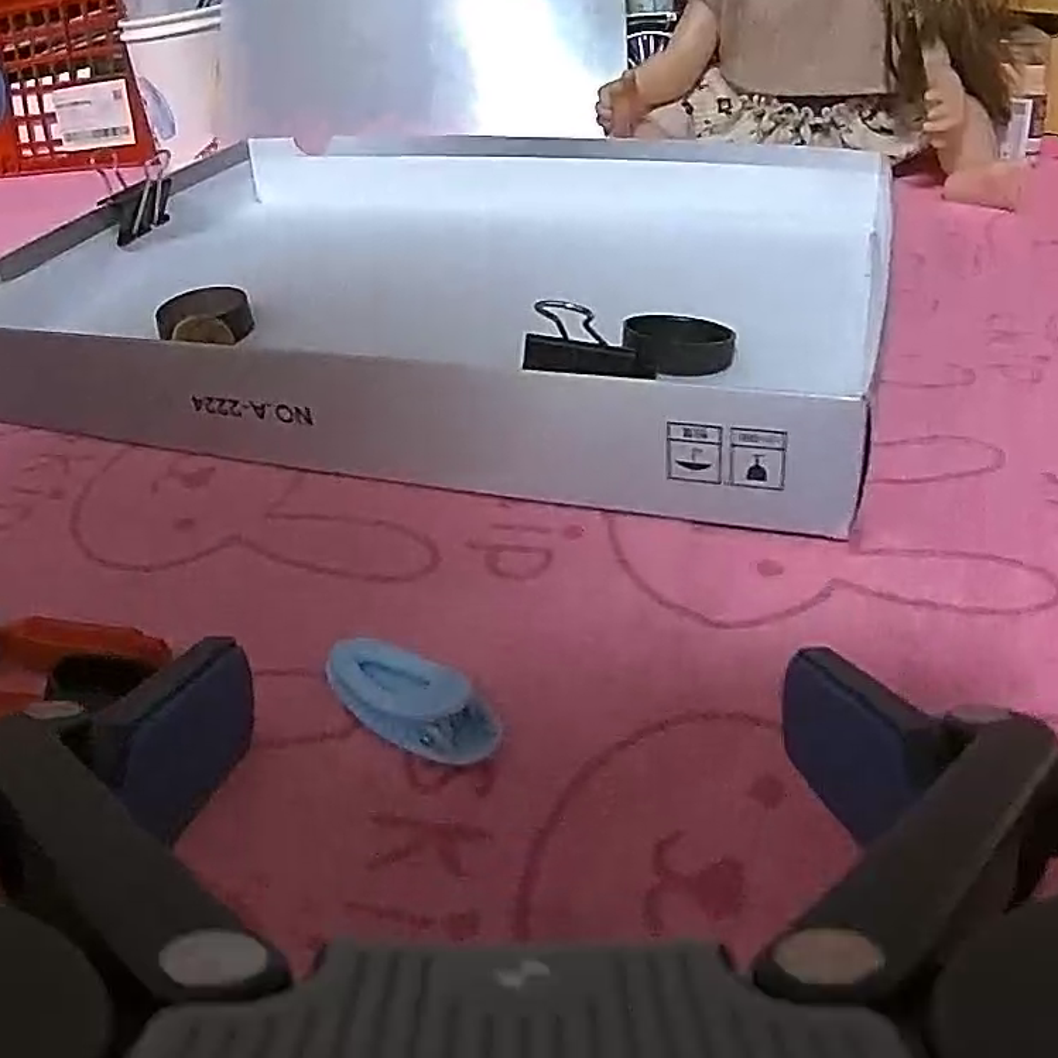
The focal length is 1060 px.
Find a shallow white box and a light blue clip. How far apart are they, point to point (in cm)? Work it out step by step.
Shallow white box: at (393, 428), depth ~ 25.6 cm
Light blue clip: at (413, 701), depth ~ 18.2 cm
Offset in the image plane ~ 4.8 cm
Depth offset = 25.6 - 18.2 = 7.4 cm
Straight-line distance = sqrt(offset in the image plane**2 + depth offset**2) = sqrt(4.8**2 + 7.4**2) = 8.8 cm
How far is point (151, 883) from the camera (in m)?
0.063
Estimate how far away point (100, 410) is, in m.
0.289
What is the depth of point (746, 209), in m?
0.427
